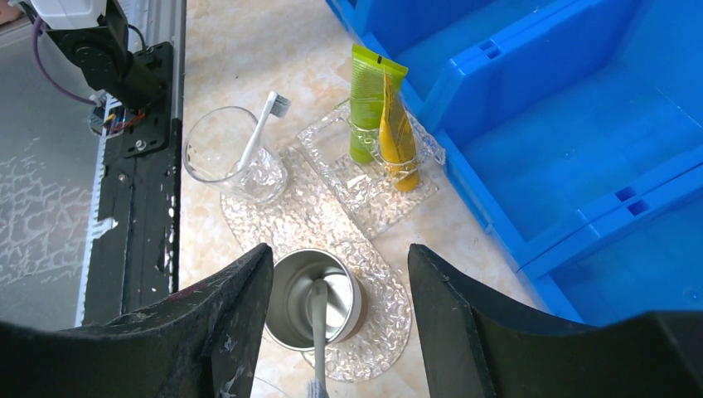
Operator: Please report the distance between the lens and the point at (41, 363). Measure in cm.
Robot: 4.0 cm.
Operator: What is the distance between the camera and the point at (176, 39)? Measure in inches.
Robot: Its depth is about 22.4 in.
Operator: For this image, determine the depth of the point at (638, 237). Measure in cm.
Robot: It's 31.0 cm away.
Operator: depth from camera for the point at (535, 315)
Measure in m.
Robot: Roughly 0.076 m.
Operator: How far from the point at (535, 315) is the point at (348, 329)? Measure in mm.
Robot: I'd say 229 mm.
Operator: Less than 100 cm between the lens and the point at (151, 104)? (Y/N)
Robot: Y
